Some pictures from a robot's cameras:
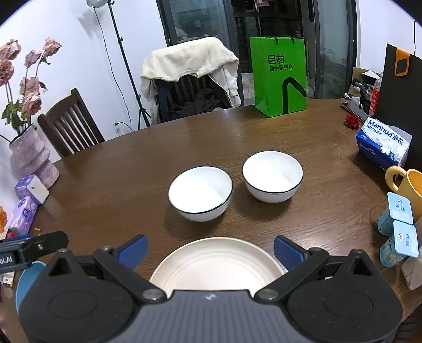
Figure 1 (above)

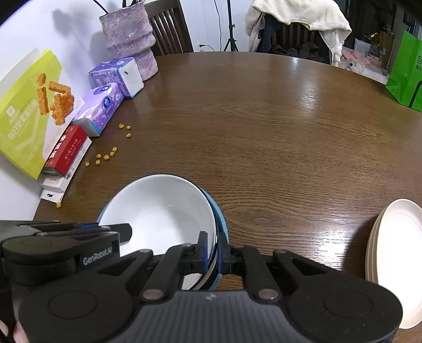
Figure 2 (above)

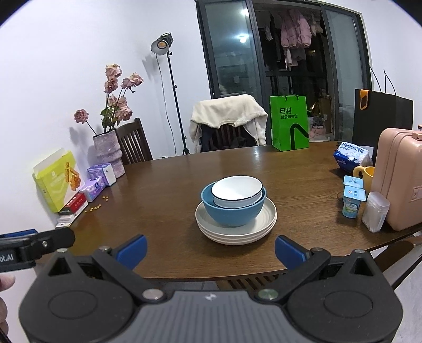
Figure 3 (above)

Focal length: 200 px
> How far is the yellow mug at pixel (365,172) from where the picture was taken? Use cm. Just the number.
47.4
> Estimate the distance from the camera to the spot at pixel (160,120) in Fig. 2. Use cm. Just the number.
37.8
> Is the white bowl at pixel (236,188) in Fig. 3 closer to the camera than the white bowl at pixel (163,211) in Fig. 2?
Nope.
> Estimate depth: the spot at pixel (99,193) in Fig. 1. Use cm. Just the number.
48.4
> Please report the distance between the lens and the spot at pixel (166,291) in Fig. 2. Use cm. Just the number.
5.9
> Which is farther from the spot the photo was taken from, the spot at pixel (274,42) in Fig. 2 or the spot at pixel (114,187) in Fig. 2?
spot at pixel (274,42) in Fig. 2
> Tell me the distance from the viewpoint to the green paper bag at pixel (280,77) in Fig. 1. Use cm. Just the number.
52.6
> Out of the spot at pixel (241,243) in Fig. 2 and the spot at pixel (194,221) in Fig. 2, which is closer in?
spot at pixel (194,221) in Fig. 2
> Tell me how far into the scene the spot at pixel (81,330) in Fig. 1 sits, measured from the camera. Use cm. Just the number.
3.2
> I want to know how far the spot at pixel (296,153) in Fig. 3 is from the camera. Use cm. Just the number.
87.8
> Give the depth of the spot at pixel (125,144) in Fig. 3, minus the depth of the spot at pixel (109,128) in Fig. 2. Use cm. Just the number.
84.3
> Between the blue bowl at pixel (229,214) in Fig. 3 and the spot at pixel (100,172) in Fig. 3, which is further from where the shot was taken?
spot at pixel (100,172) in Fig. 3
